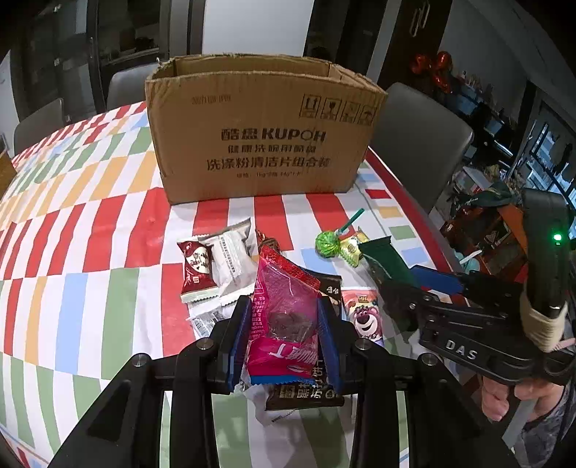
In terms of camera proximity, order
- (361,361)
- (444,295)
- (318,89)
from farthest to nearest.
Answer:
(444,295) → (318,89) → (361,361)

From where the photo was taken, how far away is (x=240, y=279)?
0.588 feet

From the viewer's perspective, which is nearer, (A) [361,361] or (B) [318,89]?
(A) [361,361]

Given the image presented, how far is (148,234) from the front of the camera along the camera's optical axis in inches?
8.19

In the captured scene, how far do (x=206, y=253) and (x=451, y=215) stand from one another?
0.655 m

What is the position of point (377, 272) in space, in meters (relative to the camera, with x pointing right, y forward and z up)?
(0.082, 0.192, -0.034)

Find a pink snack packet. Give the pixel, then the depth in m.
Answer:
[286, 348], 0.091 m

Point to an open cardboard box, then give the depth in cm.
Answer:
(257, 136), 19.5 cm

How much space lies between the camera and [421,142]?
573 mm

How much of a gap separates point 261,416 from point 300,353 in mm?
88

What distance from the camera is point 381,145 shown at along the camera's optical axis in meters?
0.705

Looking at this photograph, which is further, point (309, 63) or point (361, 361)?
point (309, 63)

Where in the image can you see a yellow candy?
(350, 249)

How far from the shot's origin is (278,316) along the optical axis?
4.08 inches

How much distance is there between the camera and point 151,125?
154 mm

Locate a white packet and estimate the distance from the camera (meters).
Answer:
[230, 253], 0.178 meters

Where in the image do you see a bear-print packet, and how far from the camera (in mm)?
[363, 319], 177 mm

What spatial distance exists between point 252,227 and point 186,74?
0.232 meters

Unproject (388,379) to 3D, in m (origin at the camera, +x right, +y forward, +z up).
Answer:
(0.033, 0.055, -0.046)

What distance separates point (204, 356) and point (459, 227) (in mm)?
628

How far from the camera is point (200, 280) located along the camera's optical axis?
6.81 inches

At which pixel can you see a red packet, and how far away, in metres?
(197, 267), 0.176 metres

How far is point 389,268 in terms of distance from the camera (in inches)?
7.37
